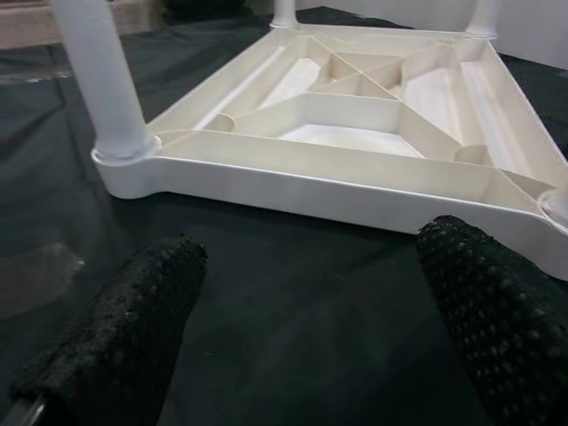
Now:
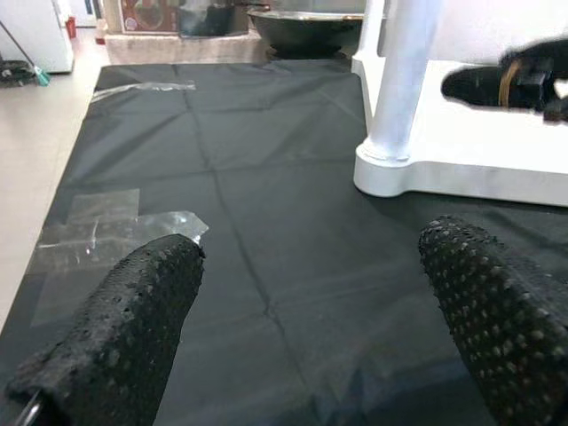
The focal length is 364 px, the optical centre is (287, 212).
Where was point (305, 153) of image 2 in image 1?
hidden
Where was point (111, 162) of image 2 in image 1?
out of view
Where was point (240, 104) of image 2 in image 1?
hidden
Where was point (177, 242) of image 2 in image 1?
on the gripper
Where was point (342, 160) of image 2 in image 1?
hidden
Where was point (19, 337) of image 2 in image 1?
out of view
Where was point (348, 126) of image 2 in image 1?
hidden
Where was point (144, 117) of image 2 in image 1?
[5, 124]
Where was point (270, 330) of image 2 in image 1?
hidden
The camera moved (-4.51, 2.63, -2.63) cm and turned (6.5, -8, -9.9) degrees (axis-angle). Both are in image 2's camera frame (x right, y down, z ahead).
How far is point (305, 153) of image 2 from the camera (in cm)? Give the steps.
Same point in image 1: hidden, so can't triangulate
Depth ≈ 38.7 cm
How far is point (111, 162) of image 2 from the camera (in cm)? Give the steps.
Same point in image 1: out of view, so can't triangulate
Depth ≈ 34.4 cm
